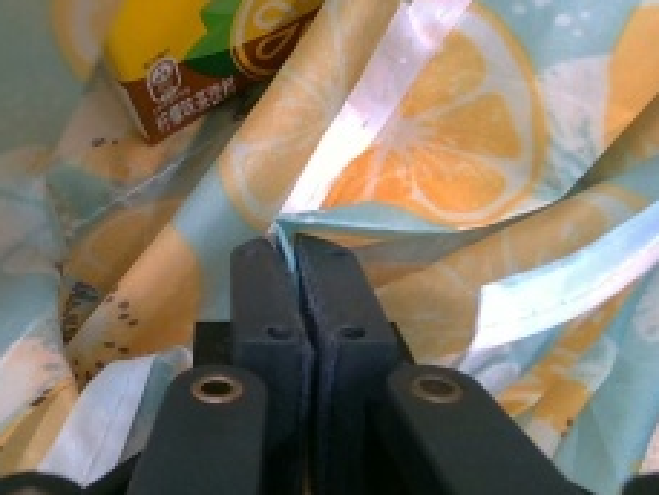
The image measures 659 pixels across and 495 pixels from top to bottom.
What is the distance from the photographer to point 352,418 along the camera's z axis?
0.255 feet

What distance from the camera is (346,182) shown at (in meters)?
0.095

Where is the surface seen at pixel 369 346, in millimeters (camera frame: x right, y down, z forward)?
(4, 11, 74)

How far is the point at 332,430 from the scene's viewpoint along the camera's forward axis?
78mm

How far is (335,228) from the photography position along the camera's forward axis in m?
0.095

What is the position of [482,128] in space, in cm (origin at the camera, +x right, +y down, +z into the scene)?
(2.1, -1.7, 9.6)

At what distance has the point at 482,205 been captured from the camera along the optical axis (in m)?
0.097

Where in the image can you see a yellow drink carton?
(231, 7)

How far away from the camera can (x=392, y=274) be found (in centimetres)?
9.8

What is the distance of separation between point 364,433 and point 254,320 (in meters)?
0.019

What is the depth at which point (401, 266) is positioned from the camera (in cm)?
9.7

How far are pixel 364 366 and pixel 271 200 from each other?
3.3cm

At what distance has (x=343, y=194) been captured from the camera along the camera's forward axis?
95mm

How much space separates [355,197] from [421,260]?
14mm

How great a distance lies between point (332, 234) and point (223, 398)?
37 millimetres
